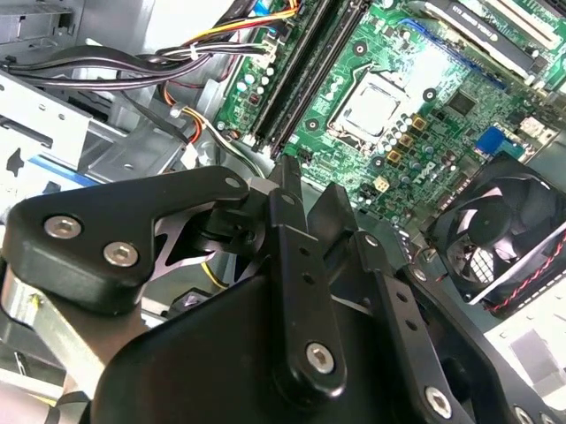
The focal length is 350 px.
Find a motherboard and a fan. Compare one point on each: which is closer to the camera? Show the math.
Motherboard: pixel (393, 97), depth: about 30.5 cm
Fan: pixel (508, 211), depth: about 25.2 cm
Comparison: 25.2 < 30.5
Closer to the camera: fan
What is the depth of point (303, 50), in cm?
28.7
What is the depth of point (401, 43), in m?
0.287
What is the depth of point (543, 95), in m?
0.246
